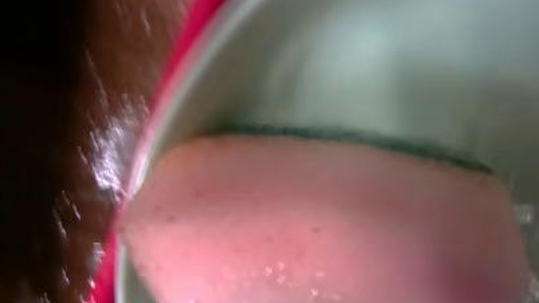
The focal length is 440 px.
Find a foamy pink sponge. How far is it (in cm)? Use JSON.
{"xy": [325, 254], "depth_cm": 6.9}
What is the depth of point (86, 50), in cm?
8.9
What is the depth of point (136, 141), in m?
0.096
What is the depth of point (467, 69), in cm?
7.4
